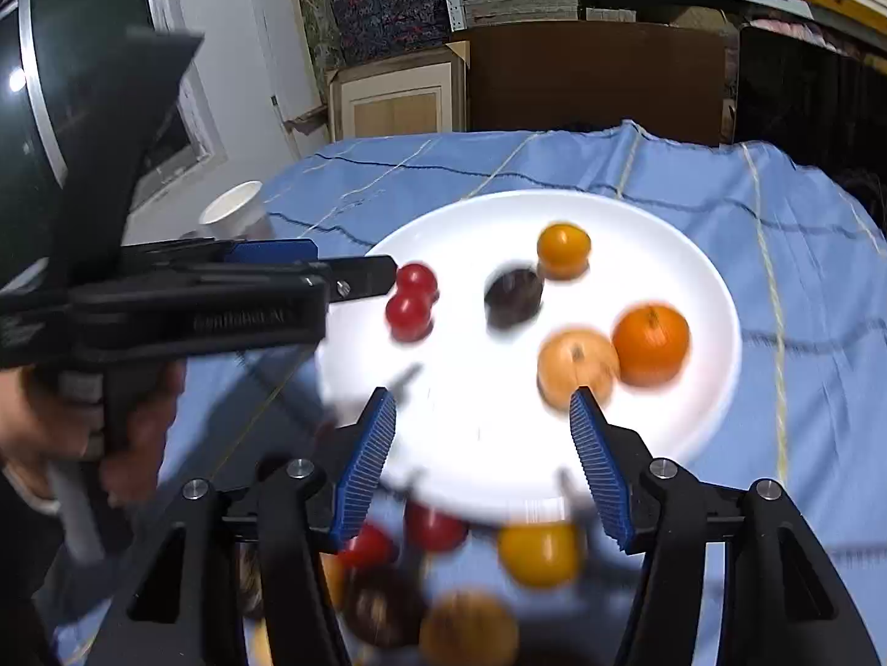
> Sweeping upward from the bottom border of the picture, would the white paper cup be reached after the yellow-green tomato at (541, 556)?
yes
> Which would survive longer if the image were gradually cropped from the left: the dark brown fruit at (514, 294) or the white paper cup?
the dark brown fruit
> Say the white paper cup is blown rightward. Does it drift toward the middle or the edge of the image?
the middle
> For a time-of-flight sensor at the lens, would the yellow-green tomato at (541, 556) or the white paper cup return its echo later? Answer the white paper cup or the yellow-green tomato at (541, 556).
the white paper cup
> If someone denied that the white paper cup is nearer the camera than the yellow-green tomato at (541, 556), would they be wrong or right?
right
